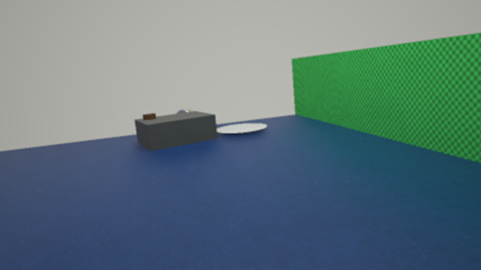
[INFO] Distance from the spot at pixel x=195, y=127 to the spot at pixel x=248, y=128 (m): 0.23
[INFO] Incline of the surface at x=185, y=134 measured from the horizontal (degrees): 90
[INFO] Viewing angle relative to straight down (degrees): 79
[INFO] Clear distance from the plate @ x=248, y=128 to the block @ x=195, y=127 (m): 0.02
